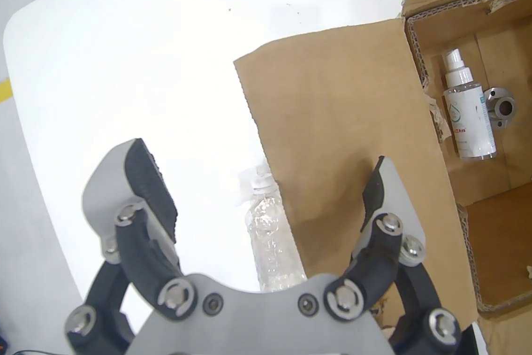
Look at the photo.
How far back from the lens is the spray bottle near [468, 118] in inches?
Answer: The range from the camera to the spray bottle near [468, 118] is 10.2 inches.
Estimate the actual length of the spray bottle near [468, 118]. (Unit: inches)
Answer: The longest measurement of the spray bottle near [468, 118] is around 5.5 inches.
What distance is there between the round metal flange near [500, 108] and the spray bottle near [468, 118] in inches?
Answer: Measured point to point, the round metal flange near [500, 108] and the spray bottle near [468, 118] are 2.5 inches apart.
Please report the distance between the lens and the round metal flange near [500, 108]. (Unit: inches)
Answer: Along the camera's viewing axis, the round metal flange near [500, 108] is 10.6 inches out.
